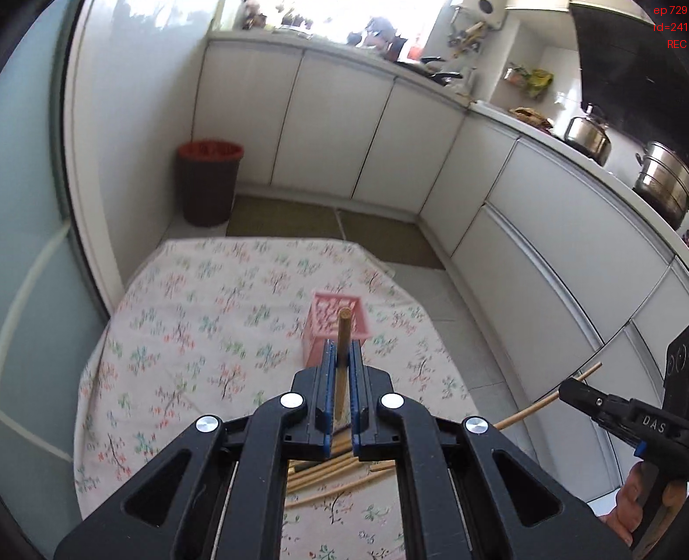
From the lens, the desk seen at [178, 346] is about 34.8 centimetres away.
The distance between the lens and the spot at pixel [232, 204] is 104.6 centimetres.
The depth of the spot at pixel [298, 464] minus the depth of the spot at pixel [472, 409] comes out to -13.4 centimetres.
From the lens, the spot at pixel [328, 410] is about 7.7 centimetres away.
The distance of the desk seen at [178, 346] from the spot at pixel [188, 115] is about 95.6 centimetres.
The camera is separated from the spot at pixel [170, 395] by 29.1 centimetres.
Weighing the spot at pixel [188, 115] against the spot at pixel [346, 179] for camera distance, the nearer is the spot at pixel [188, 115].
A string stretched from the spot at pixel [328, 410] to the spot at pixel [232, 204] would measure 113.3 centimetres.
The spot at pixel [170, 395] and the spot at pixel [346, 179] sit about 117.6 centimetres from each other.
